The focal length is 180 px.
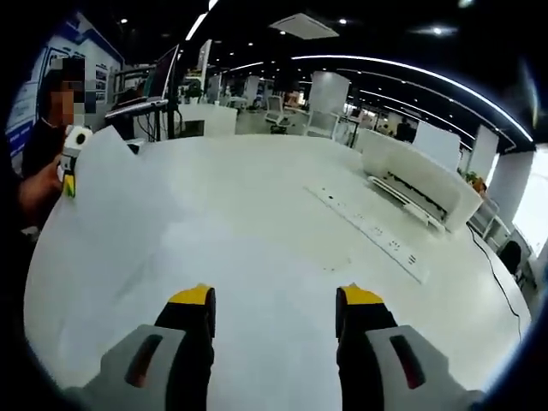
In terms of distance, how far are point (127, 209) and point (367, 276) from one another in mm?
365

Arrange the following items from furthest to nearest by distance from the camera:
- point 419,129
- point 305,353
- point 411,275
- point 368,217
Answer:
point 419,129
point 368,217
point 411,275
point 305,353

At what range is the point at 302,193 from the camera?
35.7 centimetres

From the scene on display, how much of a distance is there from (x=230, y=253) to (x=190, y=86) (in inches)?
137.40

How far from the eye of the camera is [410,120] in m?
3.806

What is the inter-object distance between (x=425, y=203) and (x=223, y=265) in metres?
0.568

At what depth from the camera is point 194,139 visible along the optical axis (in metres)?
0.557

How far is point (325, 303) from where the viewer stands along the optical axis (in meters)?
0.162

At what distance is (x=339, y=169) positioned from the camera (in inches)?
21.26

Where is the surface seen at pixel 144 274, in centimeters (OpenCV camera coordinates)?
(-13.8, 7.1, 14.4)

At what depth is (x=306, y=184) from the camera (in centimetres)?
39.2

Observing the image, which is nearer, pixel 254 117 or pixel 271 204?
pixel 271 204

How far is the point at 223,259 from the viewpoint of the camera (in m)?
0.189

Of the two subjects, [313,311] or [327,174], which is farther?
[327,174]

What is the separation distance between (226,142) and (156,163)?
270 millimetres

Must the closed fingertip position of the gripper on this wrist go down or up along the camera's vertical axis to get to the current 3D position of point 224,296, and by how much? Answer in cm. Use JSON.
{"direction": "down", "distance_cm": 2.9}

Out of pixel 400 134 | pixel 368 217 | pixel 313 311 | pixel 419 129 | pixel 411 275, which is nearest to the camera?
pixel 313 311

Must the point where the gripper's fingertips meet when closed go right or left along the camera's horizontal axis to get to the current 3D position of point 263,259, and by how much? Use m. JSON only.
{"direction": "left", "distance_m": 0.024}

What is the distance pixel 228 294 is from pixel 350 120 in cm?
343.6

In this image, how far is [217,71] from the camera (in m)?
4.421

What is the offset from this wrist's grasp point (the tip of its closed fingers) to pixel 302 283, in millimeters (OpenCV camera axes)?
(19, 27, 53)

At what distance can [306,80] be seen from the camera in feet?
15.530

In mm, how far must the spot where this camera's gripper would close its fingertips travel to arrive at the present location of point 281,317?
48

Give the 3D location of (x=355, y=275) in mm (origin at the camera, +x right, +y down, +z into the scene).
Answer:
(101, 85, 198)

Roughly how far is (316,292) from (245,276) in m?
0.077

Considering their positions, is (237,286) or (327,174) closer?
(237,286)

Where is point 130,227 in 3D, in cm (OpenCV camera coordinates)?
(-20.1, 2.8, 19.1)
